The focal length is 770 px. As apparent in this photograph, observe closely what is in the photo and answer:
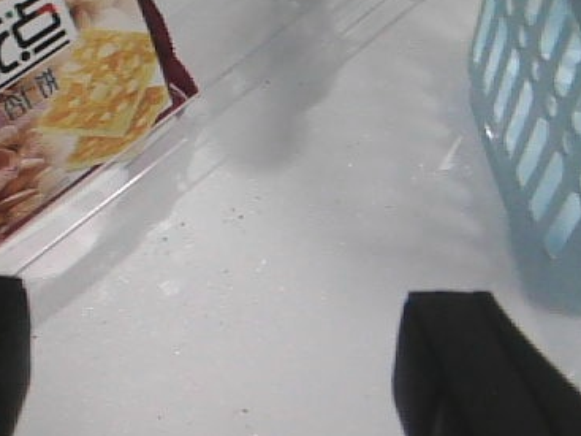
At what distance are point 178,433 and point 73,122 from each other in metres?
0.150

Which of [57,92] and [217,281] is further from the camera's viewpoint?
[217,281]

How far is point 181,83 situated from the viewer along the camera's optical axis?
0.410m

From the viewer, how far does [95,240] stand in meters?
0.391

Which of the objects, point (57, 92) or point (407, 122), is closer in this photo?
point (57, 92)

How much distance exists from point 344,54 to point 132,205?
15.7 cm

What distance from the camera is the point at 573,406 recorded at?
0.295 ft

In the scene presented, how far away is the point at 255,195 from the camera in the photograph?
410 mm

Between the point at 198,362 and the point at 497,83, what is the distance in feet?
0.657

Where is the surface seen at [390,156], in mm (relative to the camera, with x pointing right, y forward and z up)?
(54, 426, 34)

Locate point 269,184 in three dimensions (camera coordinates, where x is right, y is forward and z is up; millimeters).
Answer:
(-11, 413, 18)

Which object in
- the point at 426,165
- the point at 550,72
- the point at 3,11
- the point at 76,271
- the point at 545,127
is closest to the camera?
the point at 3,11

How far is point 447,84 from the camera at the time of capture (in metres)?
0.451

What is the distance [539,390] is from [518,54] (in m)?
0.292

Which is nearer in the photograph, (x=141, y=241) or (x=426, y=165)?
(x=141, y=241)

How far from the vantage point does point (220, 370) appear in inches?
14.36

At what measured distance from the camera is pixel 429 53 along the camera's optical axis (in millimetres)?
462

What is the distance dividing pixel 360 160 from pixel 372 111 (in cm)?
3.4

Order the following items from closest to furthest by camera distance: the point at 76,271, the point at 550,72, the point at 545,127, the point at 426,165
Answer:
the point at 550,72, the point at 545,127, the point at 76,271, the point at 426,165

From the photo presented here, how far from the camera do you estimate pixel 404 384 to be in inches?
4.34

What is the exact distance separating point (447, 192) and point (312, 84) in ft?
0.321

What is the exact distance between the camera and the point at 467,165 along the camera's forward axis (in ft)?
1.395

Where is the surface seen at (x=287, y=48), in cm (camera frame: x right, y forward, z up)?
(-0.2, 45.9, 10.1)
